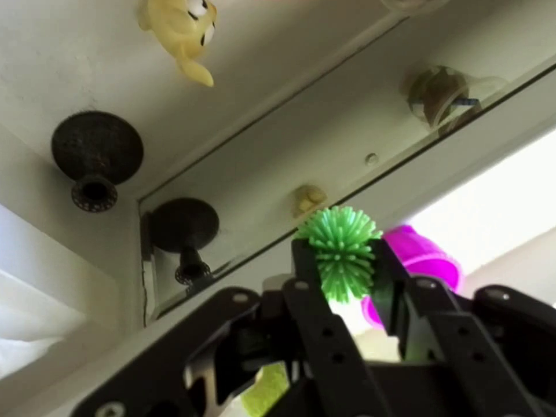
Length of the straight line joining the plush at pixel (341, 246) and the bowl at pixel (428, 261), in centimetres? It comes to 8.0 centimetres.
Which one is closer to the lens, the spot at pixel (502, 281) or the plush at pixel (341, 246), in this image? The plush at pixel (341, 246) is closest.
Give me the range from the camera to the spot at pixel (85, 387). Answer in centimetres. About 32.8 centimetres.
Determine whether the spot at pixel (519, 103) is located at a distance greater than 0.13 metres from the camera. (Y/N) Y
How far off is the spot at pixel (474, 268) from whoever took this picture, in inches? Somewhere near 11.5 inches.
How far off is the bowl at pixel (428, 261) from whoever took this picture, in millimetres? Somewhere near 221 millimetres.
